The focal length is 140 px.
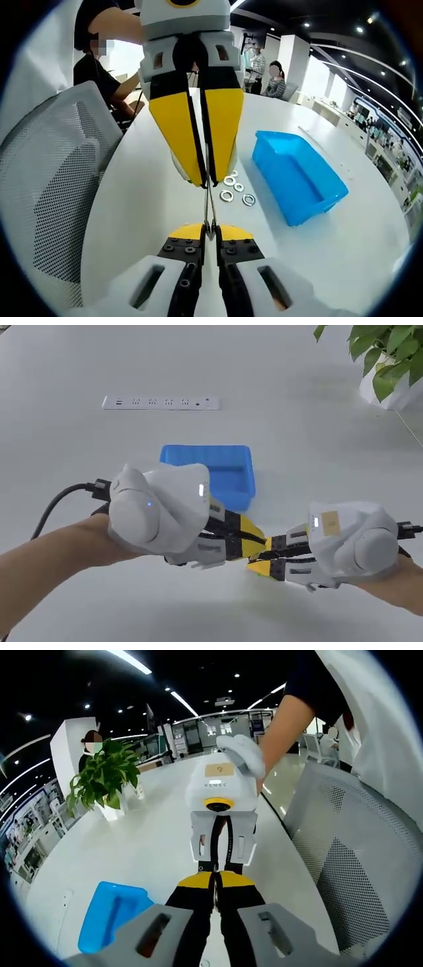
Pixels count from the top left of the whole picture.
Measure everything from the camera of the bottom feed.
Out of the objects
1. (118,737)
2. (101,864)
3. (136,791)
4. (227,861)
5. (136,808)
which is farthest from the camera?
(118,737)

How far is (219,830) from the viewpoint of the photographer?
0.177 metres

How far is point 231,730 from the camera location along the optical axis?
201.91 inches

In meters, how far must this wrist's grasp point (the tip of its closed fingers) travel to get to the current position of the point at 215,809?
0.060

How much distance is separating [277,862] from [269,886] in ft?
0.170

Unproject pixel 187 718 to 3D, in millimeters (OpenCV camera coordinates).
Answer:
(-1085, -3695, 4746)

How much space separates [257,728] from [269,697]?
159.5 centimetres

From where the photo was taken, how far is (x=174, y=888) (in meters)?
0.215

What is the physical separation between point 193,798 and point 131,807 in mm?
600

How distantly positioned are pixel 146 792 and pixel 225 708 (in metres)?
5.684

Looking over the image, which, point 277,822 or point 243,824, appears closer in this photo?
point 243,824

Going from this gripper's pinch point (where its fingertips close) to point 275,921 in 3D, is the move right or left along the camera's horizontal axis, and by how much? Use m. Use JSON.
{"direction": "right", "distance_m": 0.024}

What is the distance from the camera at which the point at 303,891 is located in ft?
0.515

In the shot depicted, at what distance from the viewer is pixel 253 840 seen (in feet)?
0.521

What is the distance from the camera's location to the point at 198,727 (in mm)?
4991

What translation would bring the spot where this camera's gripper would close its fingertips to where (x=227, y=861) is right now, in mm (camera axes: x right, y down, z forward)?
(13, 4, 42)

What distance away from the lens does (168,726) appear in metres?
4.781

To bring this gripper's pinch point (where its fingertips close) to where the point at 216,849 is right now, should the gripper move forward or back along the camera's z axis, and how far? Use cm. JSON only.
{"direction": "forward", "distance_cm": 5.8}

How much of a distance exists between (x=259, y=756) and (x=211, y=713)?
19.727ft

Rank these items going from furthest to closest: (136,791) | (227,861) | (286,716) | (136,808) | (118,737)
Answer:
(118,737), (136,791), (136,808), (286,716), (227,861)

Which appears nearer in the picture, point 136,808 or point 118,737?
point 136,808

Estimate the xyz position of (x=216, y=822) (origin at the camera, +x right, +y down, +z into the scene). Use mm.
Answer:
(3, 16, 174)

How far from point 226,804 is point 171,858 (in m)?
0.223

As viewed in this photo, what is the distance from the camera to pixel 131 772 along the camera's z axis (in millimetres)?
471

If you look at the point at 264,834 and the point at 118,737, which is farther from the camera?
the point at 118,737

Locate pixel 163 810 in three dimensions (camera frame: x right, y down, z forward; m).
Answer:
(-0.185, 0.004, 0.498)

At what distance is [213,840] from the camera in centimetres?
17.0
